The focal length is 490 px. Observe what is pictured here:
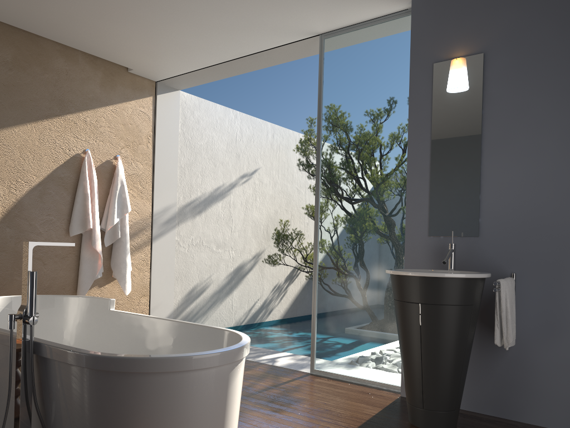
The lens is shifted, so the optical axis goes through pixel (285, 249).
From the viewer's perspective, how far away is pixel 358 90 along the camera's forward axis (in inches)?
163

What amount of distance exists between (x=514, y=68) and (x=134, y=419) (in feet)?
10.3

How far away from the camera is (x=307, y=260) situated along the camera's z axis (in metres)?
7.80

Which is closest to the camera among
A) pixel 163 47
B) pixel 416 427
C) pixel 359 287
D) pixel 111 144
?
pixel 416 427

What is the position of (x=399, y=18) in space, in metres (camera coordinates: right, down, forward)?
(0.91, -1.83, 3.91)

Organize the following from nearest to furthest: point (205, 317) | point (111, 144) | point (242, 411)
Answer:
point (242, 411) → point (111, 144) → point (205, 317)

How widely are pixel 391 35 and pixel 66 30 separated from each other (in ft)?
9.42

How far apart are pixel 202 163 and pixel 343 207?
276 cm

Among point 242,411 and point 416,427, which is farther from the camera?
point 242,411

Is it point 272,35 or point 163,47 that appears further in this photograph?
point 163,47

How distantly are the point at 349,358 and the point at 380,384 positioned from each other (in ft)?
1.12

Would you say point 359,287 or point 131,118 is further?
point 131,118

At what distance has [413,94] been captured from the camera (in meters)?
3.71

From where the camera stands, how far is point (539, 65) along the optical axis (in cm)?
319

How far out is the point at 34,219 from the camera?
4659 millimetres

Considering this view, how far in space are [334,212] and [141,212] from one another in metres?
2.48

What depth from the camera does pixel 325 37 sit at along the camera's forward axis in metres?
4.32

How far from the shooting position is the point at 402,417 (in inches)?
128

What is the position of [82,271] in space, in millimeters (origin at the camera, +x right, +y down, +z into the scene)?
(-2055, 222, 4987)

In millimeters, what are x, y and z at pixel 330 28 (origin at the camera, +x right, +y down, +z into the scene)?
(394, -1901, 4228)

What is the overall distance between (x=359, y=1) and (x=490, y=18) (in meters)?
0.98

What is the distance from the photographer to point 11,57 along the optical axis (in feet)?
14.6

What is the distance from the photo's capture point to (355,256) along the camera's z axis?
4117mm
